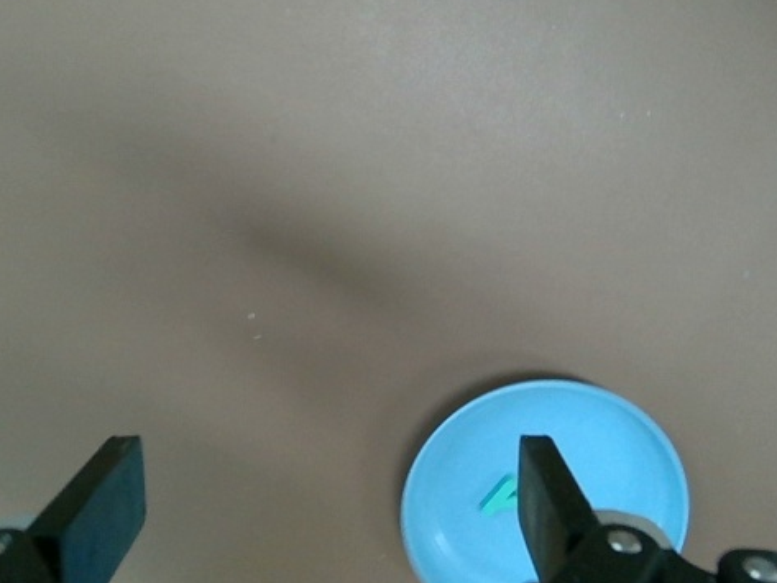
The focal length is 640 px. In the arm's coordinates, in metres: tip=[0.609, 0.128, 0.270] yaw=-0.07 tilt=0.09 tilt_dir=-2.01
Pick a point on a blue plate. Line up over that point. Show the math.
Blue plate: at (460, 531)
Where the gripper would land: (371, 229)
Error right in the image ~ 0.061 m
Error up in the image ~ -0.222 m
Image right, in the arm's axes = (cos(yaw), sin(yaw)) = (cos(-0.07), sin(-0.07)) = (0.998, -0.070)
Image up, in the arm's axes = (-sin(yaw), cos(yaw)) = (0.070, 0.998)
Move = error right * image right + error up * image up = 0.061 * (0.998, -0.070) + (-0.222) * (0.070, 0.998) = (0.045, -0.226) m
Target = tip + move = (0.609, 0.128) + (0.045, -0.226) = (0.654, -0.098) m
Length of the move = sqrt(0.045**2 + (-0.226)**2) = 0.230 m
Lined up before the move (within 0.02 m)? 0.230 >= 0.02, so no
